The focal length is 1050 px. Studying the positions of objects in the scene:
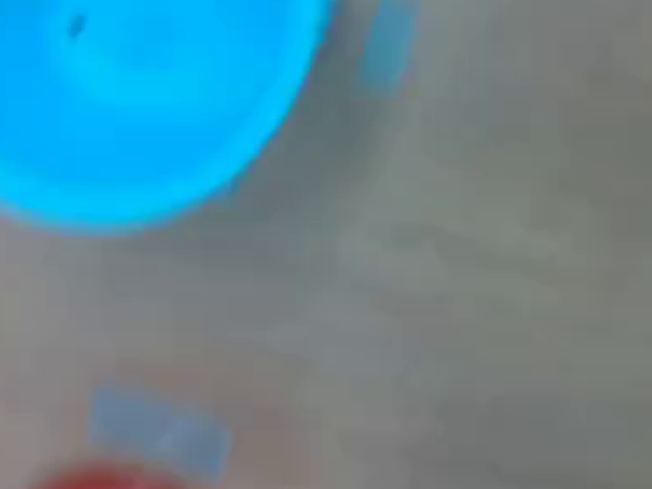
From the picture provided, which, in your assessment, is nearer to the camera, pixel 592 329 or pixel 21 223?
pixel 592 329

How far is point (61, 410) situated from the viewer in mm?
329

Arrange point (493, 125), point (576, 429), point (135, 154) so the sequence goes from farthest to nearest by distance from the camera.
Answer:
point (576, 429)
point (493, 125)
point (135, 154)

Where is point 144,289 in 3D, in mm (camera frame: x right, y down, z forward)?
(-53, 13, 312)

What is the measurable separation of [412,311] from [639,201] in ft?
0.225

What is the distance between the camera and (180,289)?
1.017 feet

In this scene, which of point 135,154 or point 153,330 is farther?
point 153,330

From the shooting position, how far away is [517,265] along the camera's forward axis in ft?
0.949

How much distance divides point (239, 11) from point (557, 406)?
0.140 m

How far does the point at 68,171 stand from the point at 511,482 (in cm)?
15.7

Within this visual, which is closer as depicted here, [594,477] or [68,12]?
[68,12]

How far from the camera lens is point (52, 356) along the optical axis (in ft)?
1.063

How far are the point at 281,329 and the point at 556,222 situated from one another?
84 millimetres

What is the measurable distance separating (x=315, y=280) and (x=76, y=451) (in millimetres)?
96

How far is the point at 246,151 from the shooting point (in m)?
0.214

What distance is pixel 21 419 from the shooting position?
0.333m

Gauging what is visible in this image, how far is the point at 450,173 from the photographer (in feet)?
0.935

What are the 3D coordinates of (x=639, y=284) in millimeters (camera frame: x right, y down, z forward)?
(84, 11, 285)

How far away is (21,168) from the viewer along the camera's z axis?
0.232 meters

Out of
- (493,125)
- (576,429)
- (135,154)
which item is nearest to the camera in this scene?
(135,154)

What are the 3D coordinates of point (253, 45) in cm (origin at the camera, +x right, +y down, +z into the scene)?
(-1.9, -5.3, 27.8)

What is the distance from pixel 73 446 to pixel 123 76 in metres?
0.120

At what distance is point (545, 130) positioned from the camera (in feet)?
0.908
